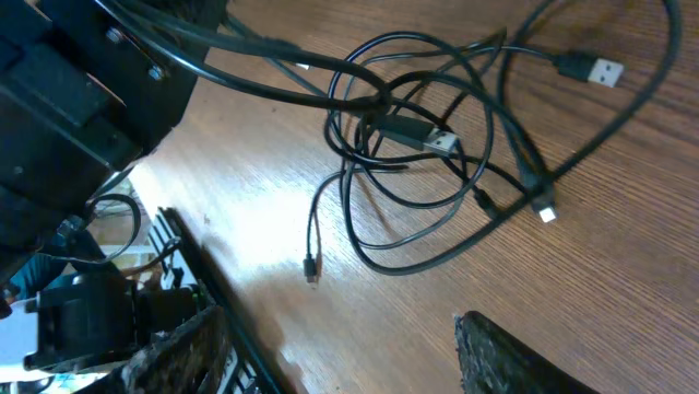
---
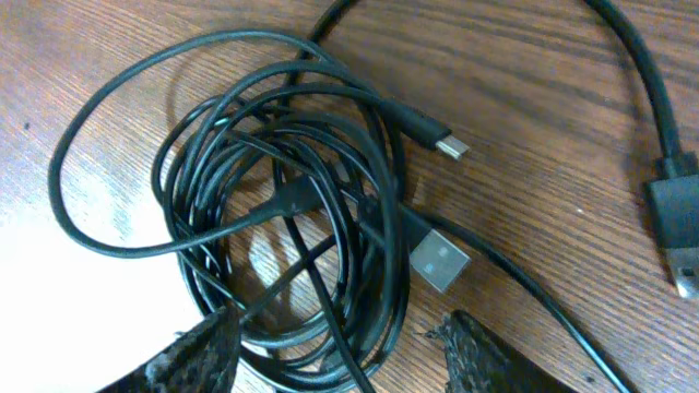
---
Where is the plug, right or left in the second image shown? right
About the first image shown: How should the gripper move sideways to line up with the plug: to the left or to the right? right
